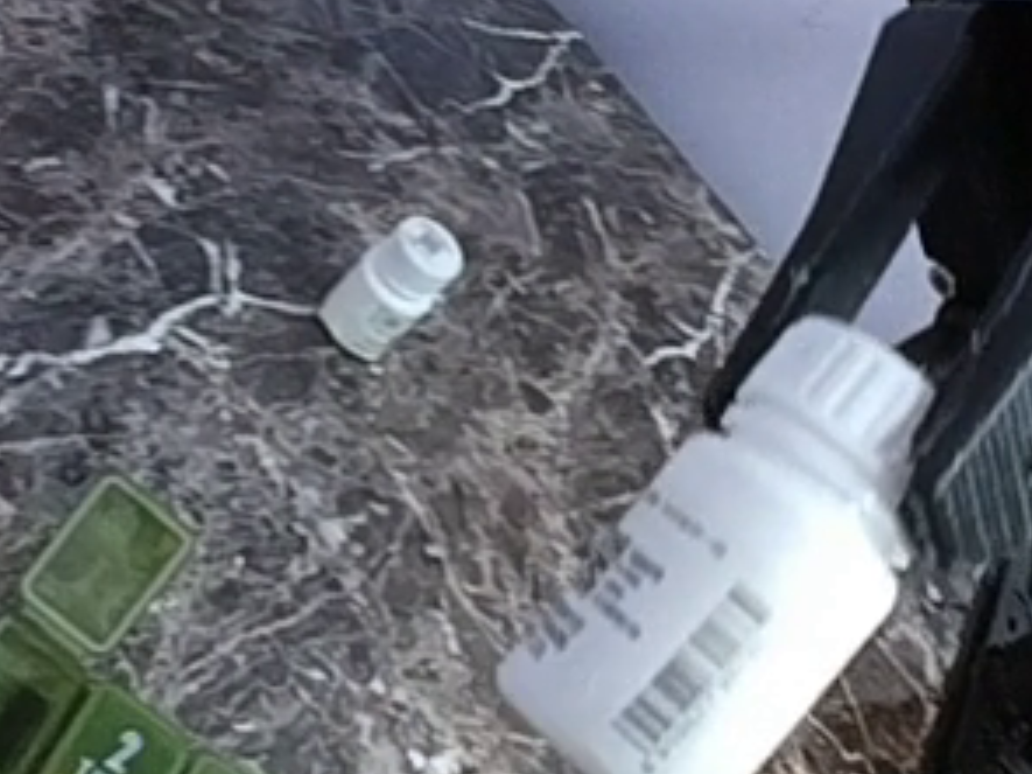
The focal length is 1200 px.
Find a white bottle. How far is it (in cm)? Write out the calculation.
Pixel: (760, 558)
Edge pixels: (585, 772), (915, 373)
Size in pixels = √((915 − 585)² + (772 − 373)²) = 518 px
Actual size ≈ 5.8 cm
Depth = focal length × actual size / size in pixels = 1200 × 5.8 / 518 = 13.4 cm
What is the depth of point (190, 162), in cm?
42.9
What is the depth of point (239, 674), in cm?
31.5
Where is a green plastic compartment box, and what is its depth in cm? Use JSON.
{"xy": [120, 544], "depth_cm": 27.0}
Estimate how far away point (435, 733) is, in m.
0.348
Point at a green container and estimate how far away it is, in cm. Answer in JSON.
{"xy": [113, 768], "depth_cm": 24.7}
